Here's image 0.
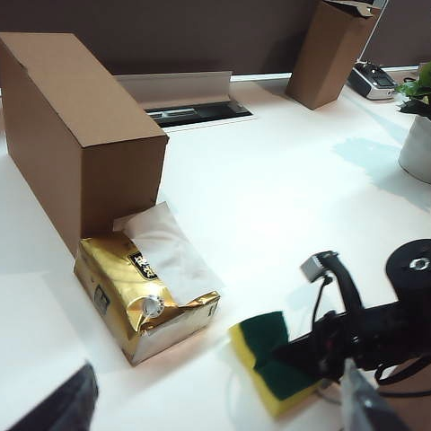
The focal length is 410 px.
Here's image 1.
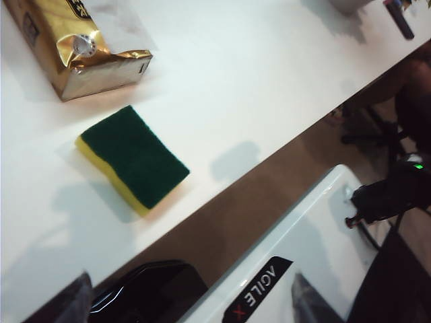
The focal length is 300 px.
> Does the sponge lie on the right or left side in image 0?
Right.
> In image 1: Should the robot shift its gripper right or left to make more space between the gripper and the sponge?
Right.
